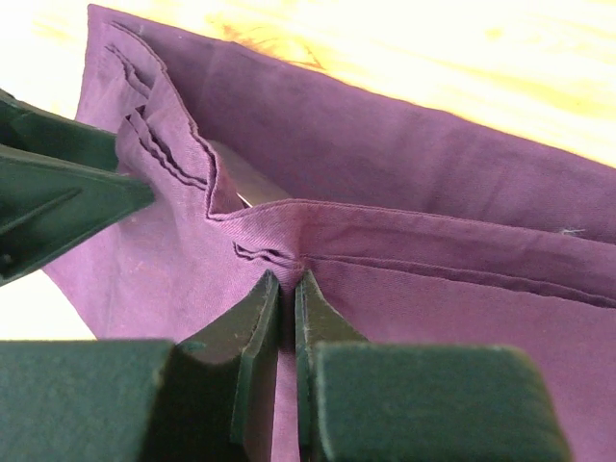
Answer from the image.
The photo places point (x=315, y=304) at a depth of 104 mm.
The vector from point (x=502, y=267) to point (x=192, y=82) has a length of 267 mm.
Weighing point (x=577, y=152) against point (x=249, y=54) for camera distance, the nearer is point (x=577, y=152).
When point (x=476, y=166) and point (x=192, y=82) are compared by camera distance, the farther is point (x=192, y=82).
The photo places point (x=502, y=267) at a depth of 181 mm.
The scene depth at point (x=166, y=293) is 248 mm.
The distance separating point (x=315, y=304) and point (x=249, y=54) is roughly 229 mm.
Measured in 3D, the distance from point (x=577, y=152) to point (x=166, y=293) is 243 mm.
